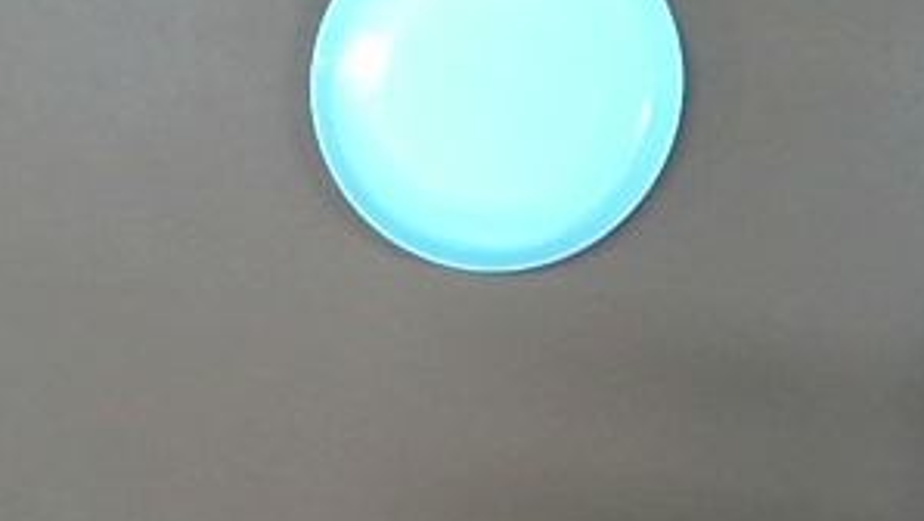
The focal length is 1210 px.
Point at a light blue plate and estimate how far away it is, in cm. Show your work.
Pixel: (500, 48)
Endpoints: (311, 85), (683, 85)
Size in the image = 683 − 311 = 372 px
Physical size ≈ 18.7 cm
Distance from the camera = focal length × physical size / size in the image = 1210 × 18.7 / 372 = 60.8 cm
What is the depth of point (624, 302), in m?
0.629
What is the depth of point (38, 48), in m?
0.638
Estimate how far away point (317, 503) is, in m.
0.654
